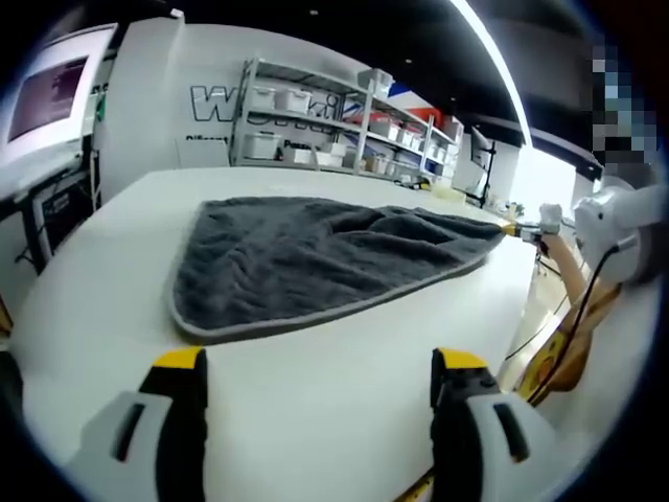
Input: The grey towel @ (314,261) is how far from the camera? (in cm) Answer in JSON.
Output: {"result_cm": 23.6}
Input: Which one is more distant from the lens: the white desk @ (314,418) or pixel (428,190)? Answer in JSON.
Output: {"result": "pixel (428,190)"}
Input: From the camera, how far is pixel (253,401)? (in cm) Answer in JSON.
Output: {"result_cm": 10.0}
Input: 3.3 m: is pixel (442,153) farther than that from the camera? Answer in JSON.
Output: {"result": true}
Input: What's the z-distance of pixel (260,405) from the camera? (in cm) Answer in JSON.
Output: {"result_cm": 9.8}
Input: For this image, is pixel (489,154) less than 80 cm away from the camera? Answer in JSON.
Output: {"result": false}
